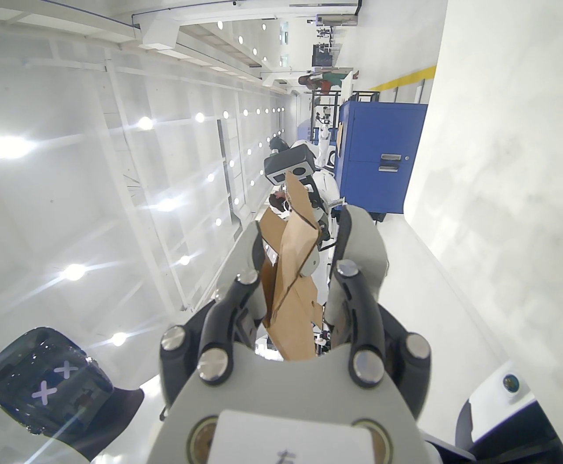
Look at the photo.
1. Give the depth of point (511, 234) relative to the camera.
approximately 29 cm
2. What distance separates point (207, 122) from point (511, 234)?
approximately 674 cm
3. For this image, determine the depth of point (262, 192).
approximately 797 cm
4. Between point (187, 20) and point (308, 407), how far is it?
approximately 589 cm
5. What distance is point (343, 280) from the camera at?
approximately 8 cm
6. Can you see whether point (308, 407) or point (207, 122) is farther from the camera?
point (207, 122)
